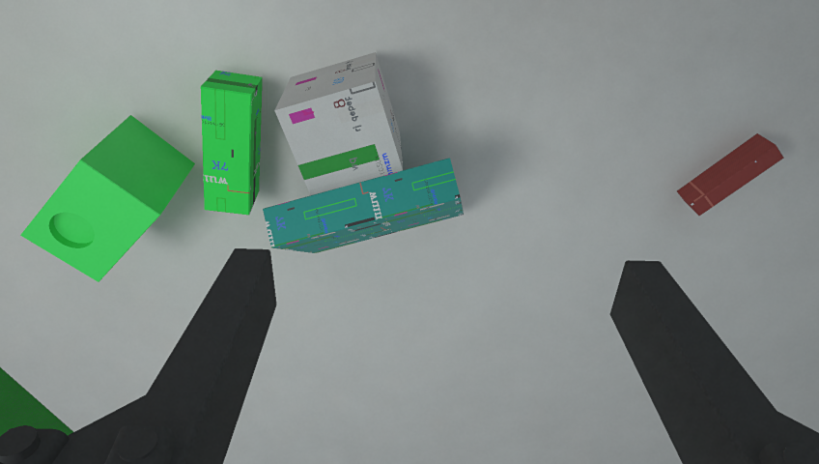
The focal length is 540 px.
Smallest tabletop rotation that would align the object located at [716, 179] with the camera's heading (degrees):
51°
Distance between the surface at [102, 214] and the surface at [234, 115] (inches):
4 inches
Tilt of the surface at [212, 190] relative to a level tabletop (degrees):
0°
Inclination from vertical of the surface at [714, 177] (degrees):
0°
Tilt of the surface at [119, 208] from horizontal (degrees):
0°
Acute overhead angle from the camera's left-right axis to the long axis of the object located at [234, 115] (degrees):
80°
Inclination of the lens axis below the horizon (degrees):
58°
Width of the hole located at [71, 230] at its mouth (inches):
1 inch
